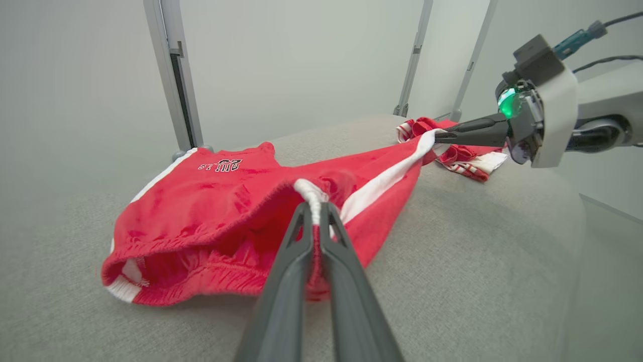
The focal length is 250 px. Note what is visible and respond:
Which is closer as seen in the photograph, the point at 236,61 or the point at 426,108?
the point at 236,61

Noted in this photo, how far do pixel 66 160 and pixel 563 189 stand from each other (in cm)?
97.8

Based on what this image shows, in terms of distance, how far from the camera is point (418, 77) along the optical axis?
3.982 ft

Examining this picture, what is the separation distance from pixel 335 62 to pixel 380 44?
25.1 centimetres

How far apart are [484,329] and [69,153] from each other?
2.542 ft

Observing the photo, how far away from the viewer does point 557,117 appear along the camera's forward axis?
0.219m

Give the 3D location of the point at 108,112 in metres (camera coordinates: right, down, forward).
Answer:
(-0.468, -0.175, 0.523)

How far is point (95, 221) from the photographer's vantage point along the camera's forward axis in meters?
0.258

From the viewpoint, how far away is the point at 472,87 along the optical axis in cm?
103.5

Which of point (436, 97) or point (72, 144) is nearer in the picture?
point (72, 144)

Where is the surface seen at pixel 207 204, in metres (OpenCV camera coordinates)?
(-0.096, 0.011, 0.207)

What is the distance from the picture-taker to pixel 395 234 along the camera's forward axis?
0.899 feet

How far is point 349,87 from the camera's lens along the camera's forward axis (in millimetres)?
991

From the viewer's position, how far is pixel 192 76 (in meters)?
0.601

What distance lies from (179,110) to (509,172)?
0.742 metres

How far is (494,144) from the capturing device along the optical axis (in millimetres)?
283
